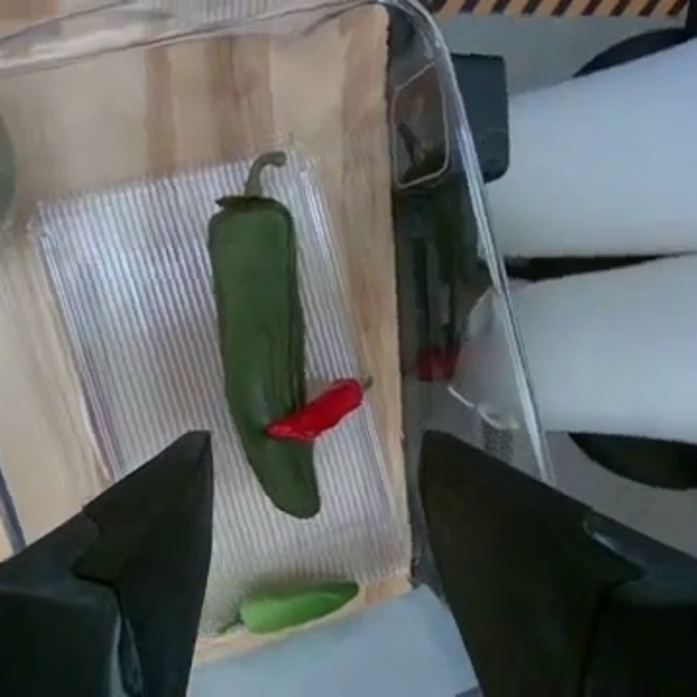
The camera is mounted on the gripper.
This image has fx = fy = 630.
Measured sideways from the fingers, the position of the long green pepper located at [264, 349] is 0.9 cm left.
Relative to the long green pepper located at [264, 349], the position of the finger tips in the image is lower.
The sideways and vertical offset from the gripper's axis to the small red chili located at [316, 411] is 1.2 cm right and 5.1 cm down.
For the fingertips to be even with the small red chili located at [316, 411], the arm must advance 13.2 cm.
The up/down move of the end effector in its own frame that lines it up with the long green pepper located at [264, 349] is 2.6 cm down.
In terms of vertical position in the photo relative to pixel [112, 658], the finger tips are further up.
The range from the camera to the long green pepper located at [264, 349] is 24.4 cm.
